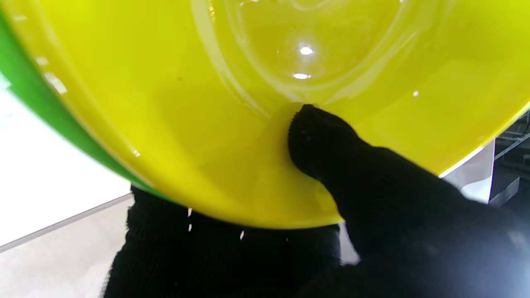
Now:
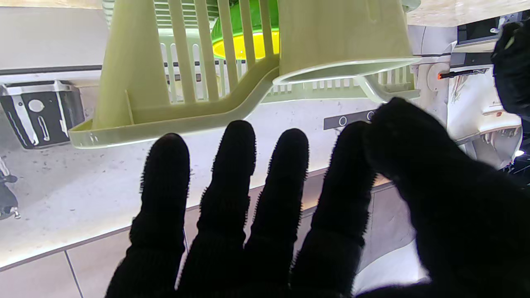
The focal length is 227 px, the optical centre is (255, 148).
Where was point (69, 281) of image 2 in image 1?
out of view
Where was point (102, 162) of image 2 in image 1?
out of view
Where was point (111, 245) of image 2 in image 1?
[29, 257]
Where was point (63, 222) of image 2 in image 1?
out of view
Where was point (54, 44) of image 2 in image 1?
out of view
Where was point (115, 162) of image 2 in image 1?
out of view
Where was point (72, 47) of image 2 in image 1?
out of view
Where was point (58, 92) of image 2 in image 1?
out of view
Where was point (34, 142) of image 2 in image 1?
out of view
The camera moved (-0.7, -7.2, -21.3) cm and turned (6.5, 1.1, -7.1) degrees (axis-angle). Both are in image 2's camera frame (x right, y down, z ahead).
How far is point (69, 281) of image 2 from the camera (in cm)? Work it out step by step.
In image 1: out of view, so can't triangulate
Depth ≈ 45.0 cm
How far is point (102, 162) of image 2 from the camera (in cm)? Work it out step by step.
In image 1: out of view, so can't triangulate
Depth ≈ 43.6 cm
